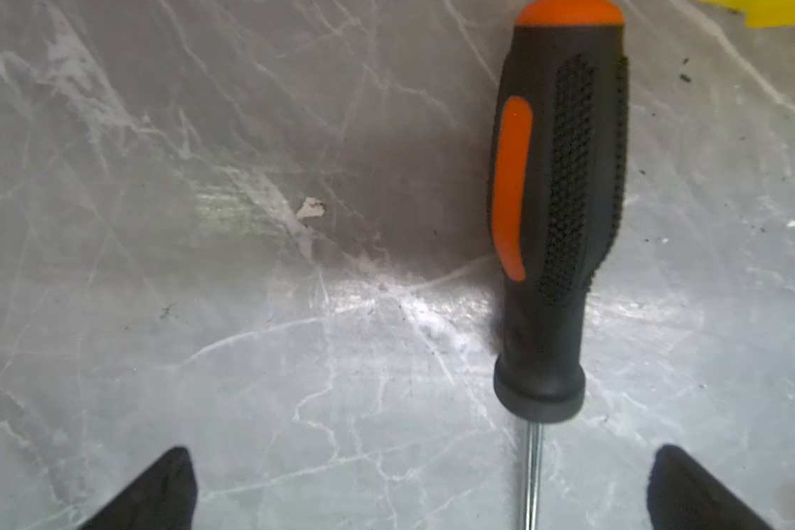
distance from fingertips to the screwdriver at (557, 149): 6.7 centimeters
